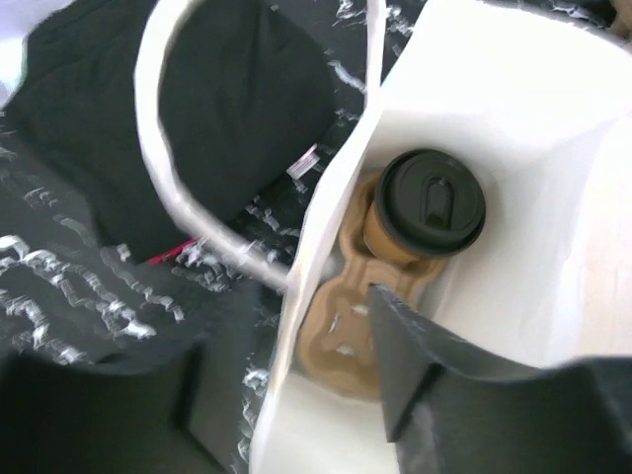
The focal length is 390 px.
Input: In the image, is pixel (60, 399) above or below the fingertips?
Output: Below
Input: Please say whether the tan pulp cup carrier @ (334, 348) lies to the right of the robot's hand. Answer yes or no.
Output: Yes
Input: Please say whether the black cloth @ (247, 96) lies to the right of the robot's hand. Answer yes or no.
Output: No
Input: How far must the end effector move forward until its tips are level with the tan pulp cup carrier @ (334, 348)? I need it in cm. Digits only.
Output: 9.0
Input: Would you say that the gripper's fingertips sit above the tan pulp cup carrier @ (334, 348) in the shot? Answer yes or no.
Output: Yes
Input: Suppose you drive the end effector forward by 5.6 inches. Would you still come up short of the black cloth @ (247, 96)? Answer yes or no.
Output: Yes
